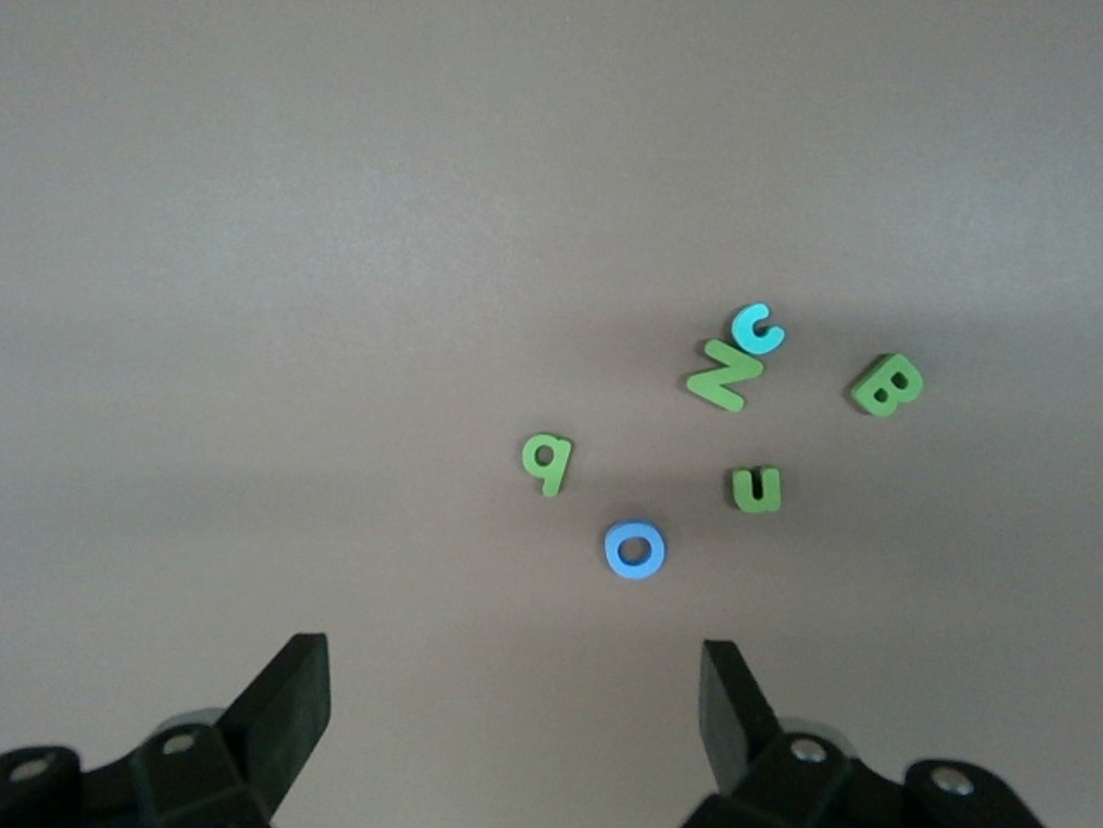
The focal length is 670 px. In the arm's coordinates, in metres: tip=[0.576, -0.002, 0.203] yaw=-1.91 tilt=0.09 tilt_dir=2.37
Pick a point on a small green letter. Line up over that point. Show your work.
Small green letter: at (548, 470)
Going straight down, the gripper lands at: (551, 475)
Gap right in the image ≈ -0.001 m
Gap up in the image ≈ 0.003 m
Image right, in the arm's axes = (cos(yaw), sin(yaw)) = (cos(-1.91), sin(-1.91)) = (-0.333, -0.943)
Image up, in the arm's axes = (-sin(yaw), cos(yaw)) = (0.943, -0.333)
Move = gap right × image right + gap up × image up = -0.001 × (-0.333, -0.943) + 0.003 × (0.943, -0.333) = (0.003, 0.000) m
Target = tip + move = (0.576, -0.002) + (0.003, 0.000) = (0.579, -0.002) m
Length of the move = √(0.003² + 0.000²) = 0.003 m
Lined up before the move (within 0.02 m)? 0.003 < 0.02, so yes
